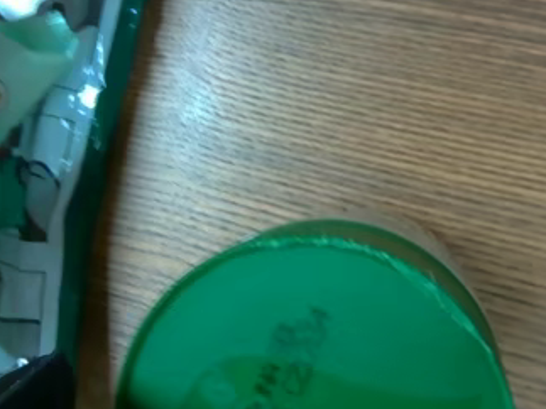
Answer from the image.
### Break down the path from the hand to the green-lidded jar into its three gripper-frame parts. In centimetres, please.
0 left, 1 up, 1 back

